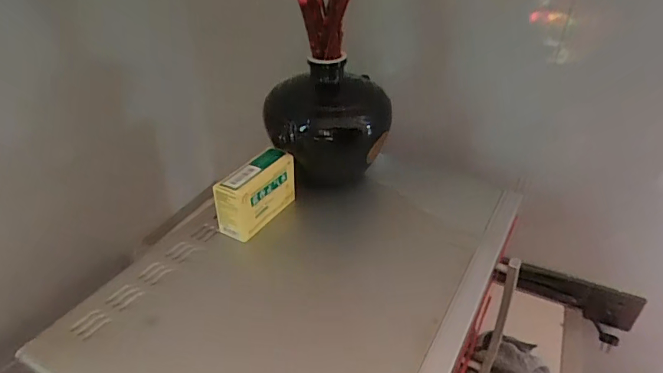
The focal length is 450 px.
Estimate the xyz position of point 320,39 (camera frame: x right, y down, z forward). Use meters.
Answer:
(-0.014, -0.187, 0.574)

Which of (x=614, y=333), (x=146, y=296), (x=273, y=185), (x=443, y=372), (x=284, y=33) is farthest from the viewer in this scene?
(x=614, y=333)

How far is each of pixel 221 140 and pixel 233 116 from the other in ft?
0.405

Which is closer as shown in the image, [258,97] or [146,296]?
[146,296]

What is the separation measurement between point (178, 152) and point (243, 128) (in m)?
0.231

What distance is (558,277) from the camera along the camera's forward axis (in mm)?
853

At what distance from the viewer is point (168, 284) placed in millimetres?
481

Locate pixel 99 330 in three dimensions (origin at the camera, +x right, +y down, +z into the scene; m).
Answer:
(-0.220, 0.137, 0.430)

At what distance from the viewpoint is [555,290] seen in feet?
2.771

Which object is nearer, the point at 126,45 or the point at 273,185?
the point at 273,185

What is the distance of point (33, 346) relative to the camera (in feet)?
1.352

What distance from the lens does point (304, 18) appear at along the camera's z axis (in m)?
0.536

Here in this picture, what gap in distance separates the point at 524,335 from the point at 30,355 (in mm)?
721

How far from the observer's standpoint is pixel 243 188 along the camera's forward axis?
1.617ft

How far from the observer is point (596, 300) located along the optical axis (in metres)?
0.842

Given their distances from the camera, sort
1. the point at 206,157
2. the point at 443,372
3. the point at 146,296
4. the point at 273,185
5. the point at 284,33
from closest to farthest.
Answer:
the point at 443,372 → the point at 146,296 → the point at 273,185 → the point at 284,33 → the point at 206,157

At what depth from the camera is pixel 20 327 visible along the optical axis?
2.838 feet

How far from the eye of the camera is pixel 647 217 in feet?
3.185

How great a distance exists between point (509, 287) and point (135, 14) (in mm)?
733

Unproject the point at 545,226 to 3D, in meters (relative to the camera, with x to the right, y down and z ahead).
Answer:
(0.441, 0.082, 0.930)

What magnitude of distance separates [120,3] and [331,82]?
467 mm
